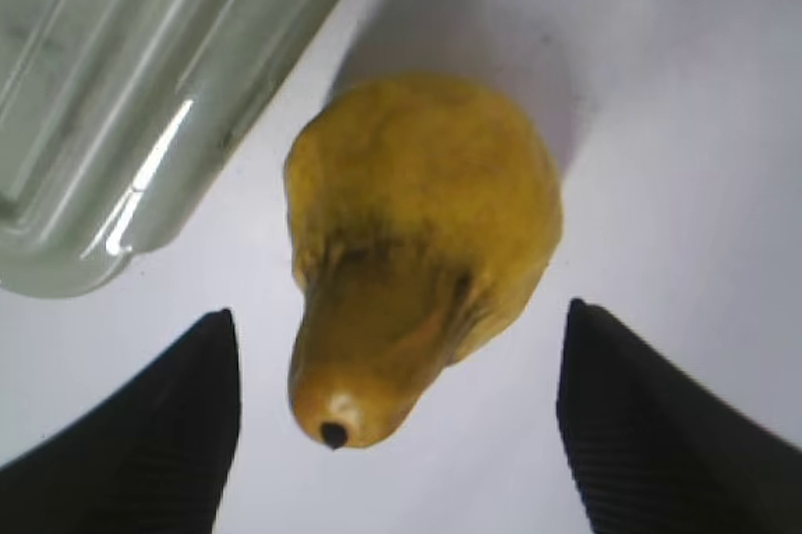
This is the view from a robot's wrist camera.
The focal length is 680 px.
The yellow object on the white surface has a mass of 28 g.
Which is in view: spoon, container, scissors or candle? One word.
container
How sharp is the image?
soft and slightly blurry
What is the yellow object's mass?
28 g
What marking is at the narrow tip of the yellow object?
a small black spot
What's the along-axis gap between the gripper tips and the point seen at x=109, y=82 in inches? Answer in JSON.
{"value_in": 1.3}
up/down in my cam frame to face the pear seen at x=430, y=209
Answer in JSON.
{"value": "up"}
